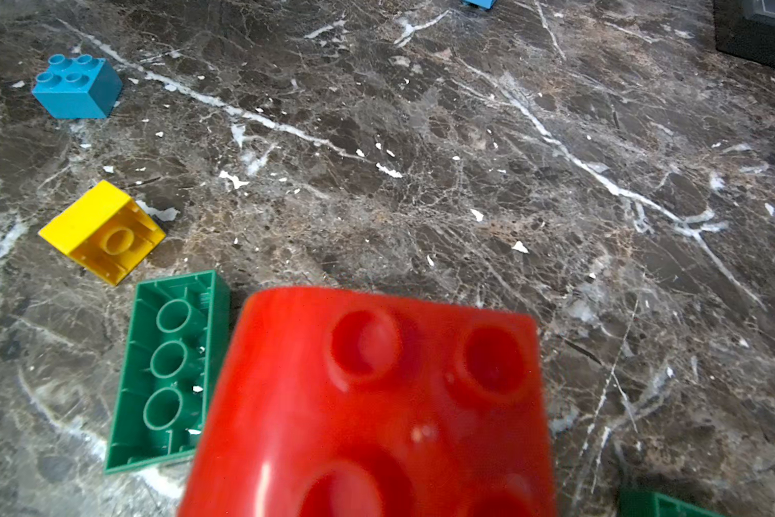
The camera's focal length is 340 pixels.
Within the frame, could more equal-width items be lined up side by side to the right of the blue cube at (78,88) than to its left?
Yes.
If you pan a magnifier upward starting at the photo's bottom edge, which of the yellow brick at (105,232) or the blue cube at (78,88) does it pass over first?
The yellow brick.
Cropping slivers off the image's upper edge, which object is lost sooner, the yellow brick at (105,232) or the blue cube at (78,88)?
The blue cube.
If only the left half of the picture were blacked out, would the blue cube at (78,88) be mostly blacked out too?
Yes.
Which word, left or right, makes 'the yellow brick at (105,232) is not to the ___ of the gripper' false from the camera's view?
Left.
